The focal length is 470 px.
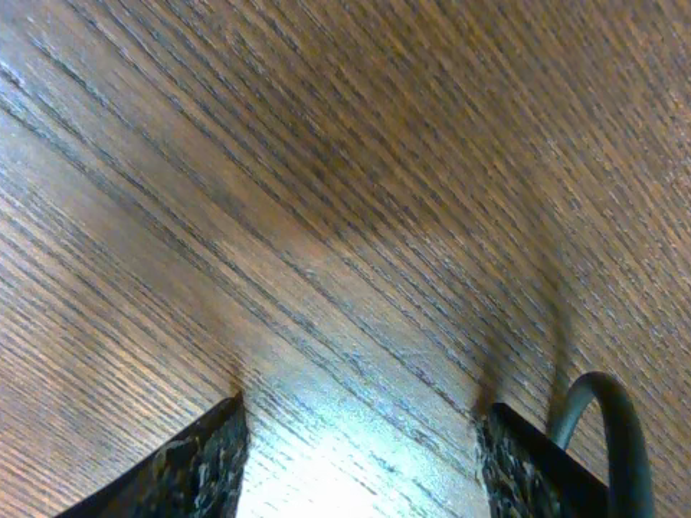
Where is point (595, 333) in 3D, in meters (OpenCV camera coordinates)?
(0.051, 0.015, 0.093)

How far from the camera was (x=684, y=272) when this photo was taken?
0.288 feet

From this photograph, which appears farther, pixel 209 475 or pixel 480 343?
pixel 480 343

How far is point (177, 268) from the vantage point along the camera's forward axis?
88 mm

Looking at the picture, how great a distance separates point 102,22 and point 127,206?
2.9 centimetres

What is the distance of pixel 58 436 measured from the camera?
0.331 ft

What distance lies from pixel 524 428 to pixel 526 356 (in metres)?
0.019

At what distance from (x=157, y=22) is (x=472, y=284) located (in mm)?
70

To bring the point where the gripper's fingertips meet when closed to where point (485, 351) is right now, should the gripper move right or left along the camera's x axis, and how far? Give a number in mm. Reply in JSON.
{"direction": "right", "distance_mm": 24}

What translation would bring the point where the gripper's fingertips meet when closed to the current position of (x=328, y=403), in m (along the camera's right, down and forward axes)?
(-0.008, -0.004, 0.003)

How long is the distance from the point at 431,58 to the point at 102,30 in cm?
5.2

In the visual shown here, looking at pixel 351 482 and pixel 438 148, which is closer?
pixel 438 148

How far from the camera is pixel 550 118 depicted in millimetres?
79

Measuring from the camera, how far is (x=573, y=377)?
96 millimetres

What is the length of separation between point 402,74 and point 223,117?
3.0 centimetres

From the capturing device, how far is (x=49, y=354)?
0.094 metres

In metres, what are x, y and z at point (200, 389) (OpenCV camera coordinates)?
(-0.029, 0.027, 0.097)

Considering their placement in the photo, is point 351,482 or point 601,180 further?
point 351,482

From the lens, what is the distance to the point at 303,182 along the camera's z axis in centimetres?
8.2

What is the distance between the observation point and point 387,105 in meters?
0.078

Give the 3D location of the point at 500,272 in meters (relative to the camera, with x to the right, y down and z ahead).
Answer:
(0.030, 0.003, 0.088)

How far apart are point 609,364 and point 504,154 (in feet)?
0.169

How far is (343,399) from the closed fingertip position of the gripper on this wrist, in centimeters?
0.7

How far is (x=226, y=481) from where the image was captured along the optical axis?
8.2 centimetres
